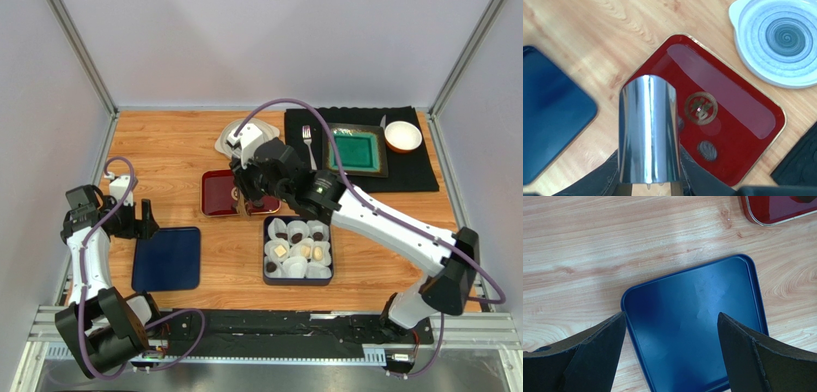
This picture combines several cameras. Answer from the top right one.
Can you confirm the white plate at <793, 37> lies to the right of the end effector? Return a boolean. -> True
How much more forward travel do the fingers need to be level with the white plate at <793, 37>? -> 31.1 centimetres along the approach axis.
